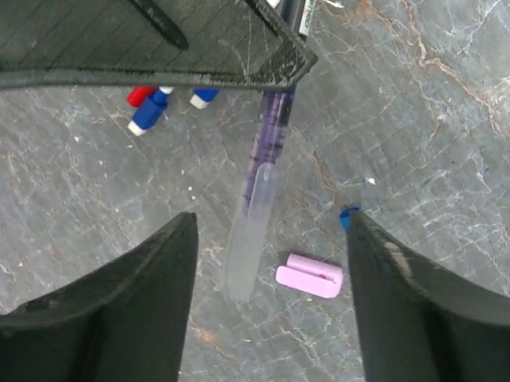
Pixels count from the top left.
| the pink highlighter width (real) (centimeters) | 2 |
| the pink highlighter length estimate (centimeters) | 4 |
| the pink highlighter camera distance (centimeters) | 30 |
